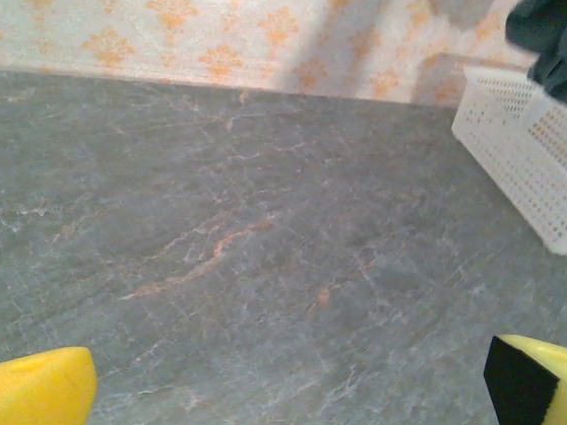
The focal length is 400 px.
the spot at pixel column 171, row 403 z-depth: 11 inches
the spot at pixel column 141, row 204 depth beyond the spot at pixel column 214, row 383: 3 inches
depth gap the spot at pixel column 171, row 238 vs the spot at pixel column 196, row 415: 4 inches
